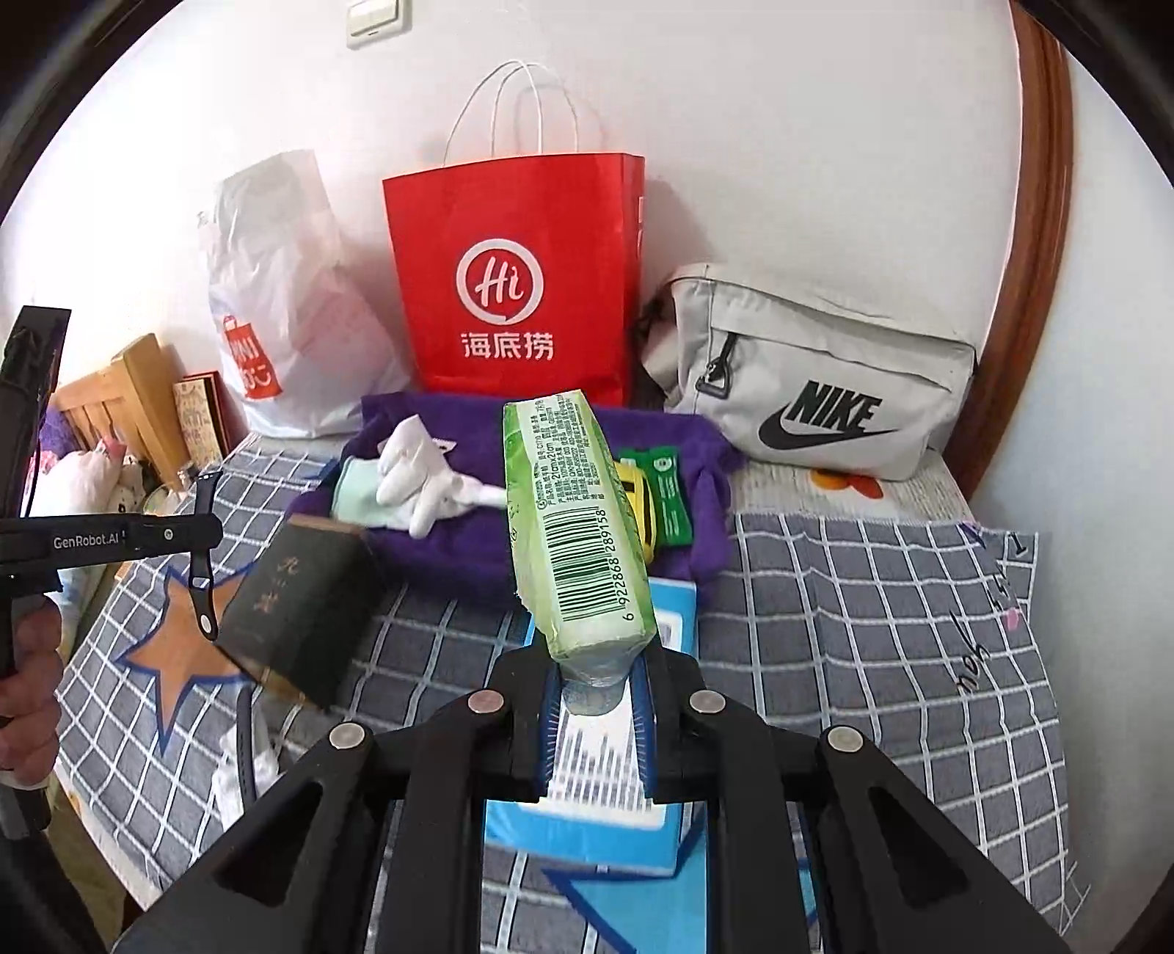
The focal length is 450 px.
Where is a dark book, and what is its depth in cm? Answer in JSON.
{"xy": [295, 621], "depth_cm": 21.8}
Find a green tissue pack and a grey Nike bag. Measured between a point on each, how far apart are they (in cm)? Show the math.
Green tissue pack: pixel (580, 574), depth: about 9.6 cm
Grey Nike bag: pixel (800, 372), depth: about 36.4 cm
Offset in the image plane: about 22.7 cm
Depth offset = 36.4 - 9.6 = 26.8 cm
Straight-line distance = sqrt(offset in the image plane^2 + depth offset^2) = sqrt(22.7^2 + 26.8^2) = 35.1 cm
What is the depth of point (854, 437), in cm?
38.2
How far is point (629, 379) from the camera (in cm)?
44.5
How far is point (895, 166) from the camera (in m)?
0.314
